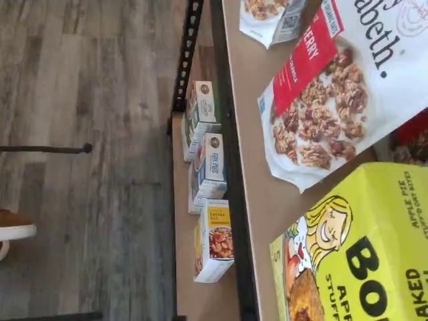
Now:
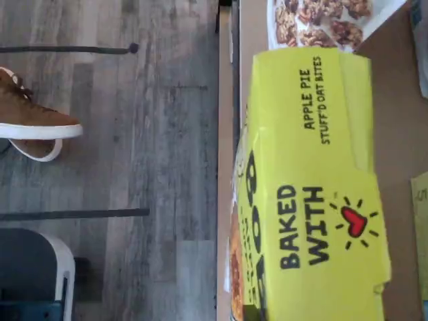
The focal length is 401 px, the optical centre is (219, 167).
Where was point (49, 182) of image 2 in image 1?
out of view
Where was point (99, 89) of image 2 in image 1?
[51, 188]
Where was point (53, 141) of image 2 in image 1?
[1, 243]
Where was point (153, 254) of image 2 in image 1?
out of view
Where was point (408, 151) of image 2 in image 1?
hidden
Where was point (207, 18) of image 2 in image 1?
[159, 121]
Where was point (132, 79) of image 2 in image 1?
[86, 177]
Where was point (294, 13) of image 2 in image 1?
[294, 132]
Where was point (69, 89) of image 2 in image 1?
[19, 188]
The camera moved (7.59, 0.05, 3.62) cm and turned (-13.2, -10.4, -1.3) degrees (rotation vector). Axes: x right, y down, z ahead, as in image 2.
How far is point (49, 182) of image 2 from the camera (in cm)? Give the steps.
Same point in image 1: out of view, so can't triangulate
Estimated depth ≈ 99.7 cm
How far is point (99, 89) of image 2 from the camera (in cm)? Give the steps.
Same point in image 1: (51, 188)
Lens distortion: small
Corrected for the turn = (51, 188) rotated by (13.2, 10.4, 1.3) degrees = (130, 93)
Parallax in x = 130 − 99 = 31 px
Pixels from centre = 130 − 219 = -89 px
Depth = (focal length × move right − pixels from centre × move ahead) ÷ parallax = (401 × 7.59 − (-89) × 3.62) ÷ 31 = (3043.59 − (-322.18)) ÷ 31 = 3365.77 ÷ 31 = 108.6 cm
